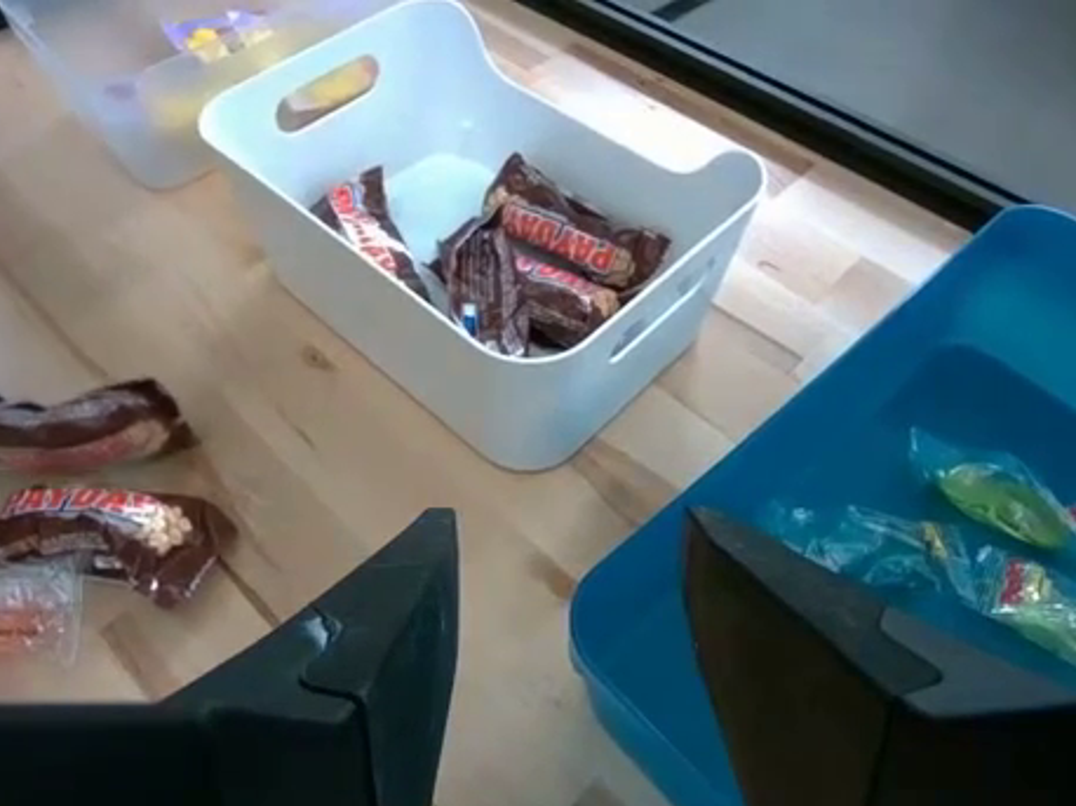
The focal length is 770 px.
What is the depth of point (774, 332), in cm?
34.0
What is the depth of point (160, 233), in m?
0.381
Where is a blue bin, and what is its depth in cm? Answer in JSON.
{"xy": [1063, 356], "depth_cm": 30.7}
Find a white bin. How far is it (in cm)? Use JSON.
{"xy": [445, 116], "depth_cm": 38.8}
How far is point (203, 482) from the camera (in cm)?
29.9
